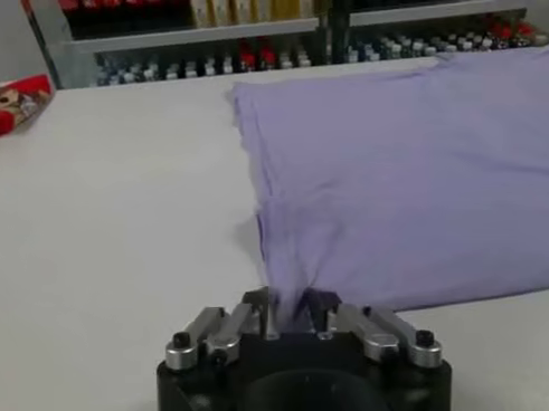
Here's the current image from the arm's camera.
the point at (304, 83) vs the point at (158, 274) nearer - the point at (158, 274)
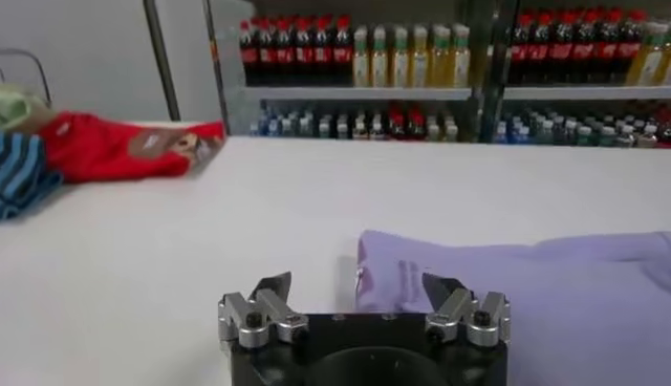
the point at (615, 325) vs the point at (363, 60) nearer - the point at (615, 325)
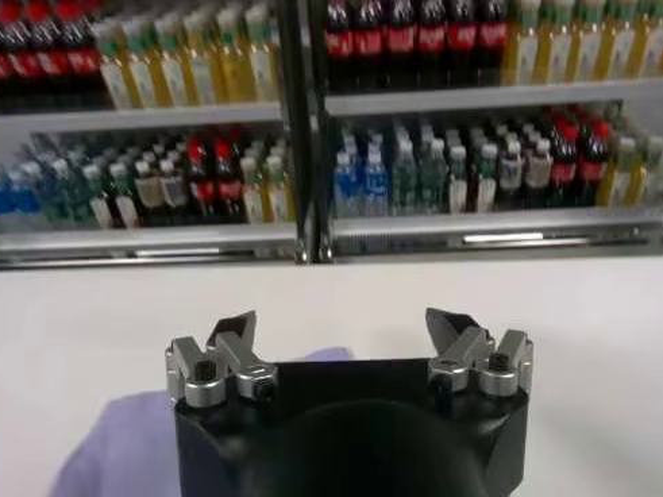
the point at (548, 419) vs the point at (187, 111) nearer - the point at (548, 419)
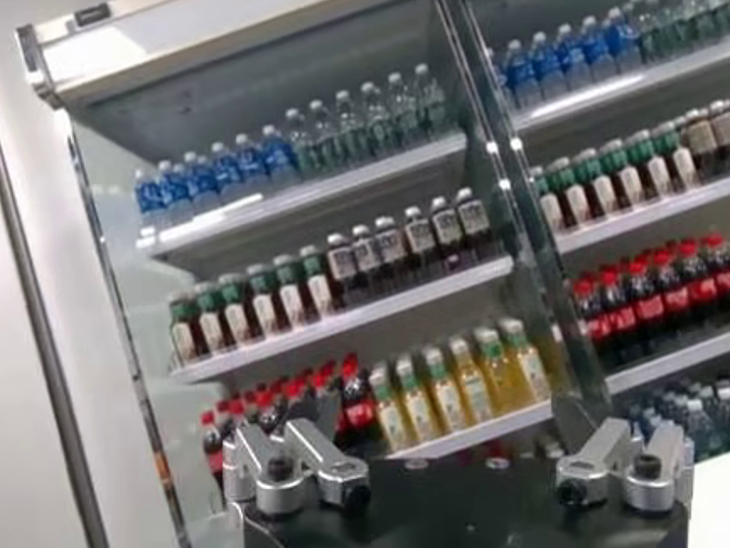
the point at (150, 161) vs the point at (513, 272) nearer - the point at (513, 272)
